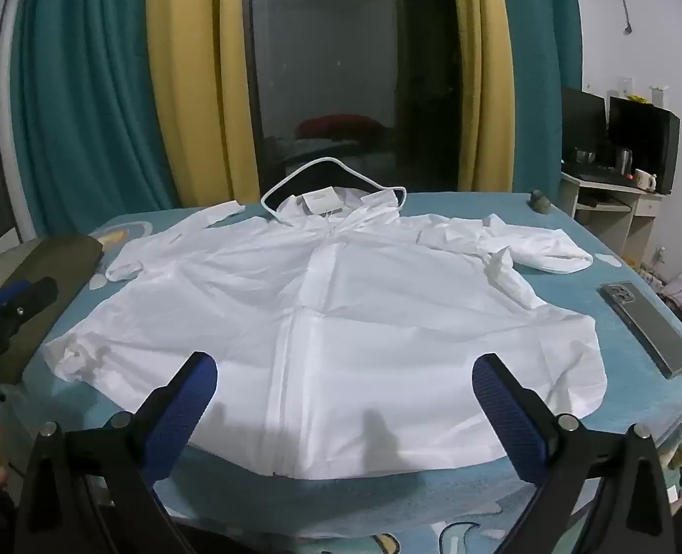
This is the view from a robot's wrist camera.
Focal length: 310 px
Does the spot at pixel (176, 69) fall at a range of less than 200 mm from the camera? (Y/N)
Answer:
N.
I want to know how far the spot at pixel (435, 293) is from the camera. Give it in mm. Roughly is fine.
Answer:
That's 313 mm.
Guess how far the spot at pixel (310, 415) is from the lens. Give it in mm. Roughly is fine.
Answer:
194 mm or so.
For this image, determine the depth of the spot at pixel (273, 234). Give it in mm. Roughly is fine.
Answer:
The camera is 492 mm from the spot at pixel (273, 234).
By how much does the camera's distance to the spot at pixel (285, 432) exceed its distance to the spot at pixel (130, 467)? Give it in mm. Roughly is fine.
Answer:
About 137 mm further away.
